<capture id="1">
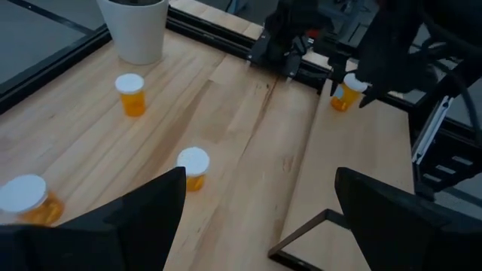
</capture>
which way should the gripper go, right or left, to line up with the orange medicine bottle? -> right
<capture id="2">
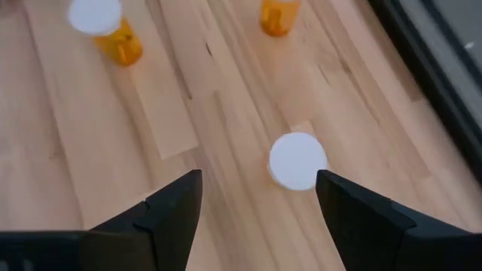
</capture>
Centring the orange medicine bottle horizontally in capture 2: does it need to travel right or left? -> right
